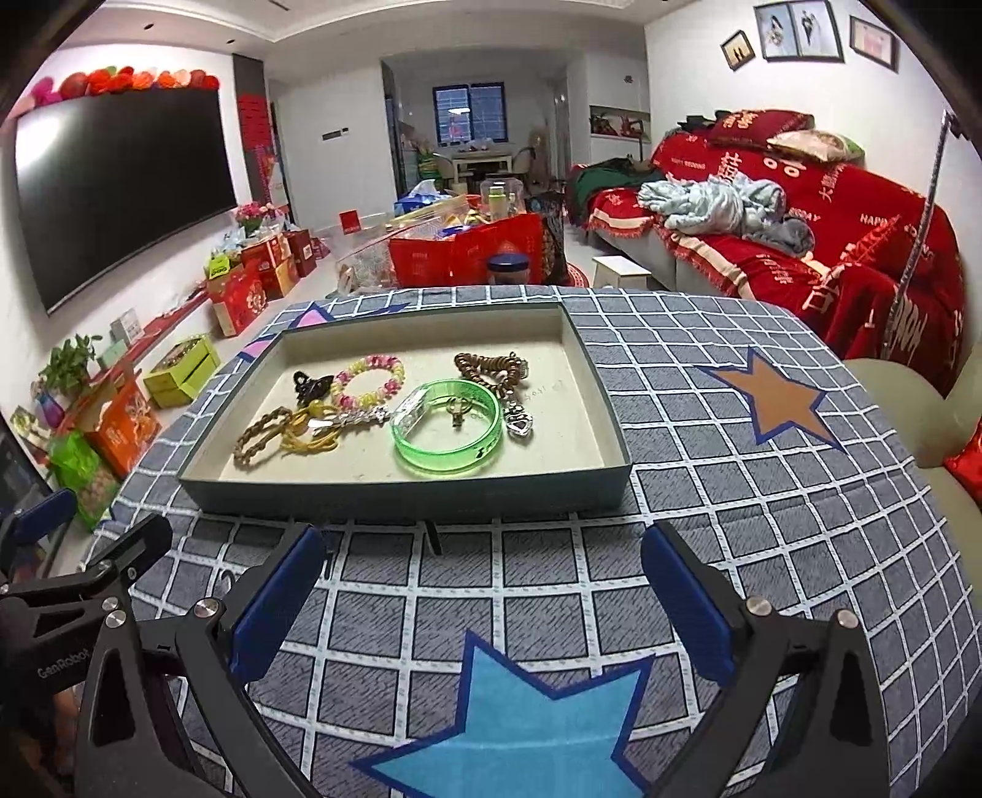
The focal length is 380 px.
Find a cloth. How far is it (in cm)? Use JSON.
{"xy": [738, 206], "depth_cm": 103.6}
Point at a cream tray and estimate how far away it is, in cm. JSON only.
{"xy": [281, 488], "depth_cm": 18.9}
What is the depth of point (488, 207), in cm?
106.9
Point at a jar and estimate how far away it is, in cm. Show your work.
Position in the image: (506, 270)
Edge pixels: (487, 270), (529, 268)
Size in the image = sqrt((529 - 487)**2 + (270 - 268)**2) = 42 px
Real size ~ 8.5 cm
Distance from the camera = focal length * real size / size in the image = 380 * 8.5 / 42 = 76.9 cm
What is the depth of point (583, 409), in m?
0.27
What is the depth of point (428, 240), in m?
0.71
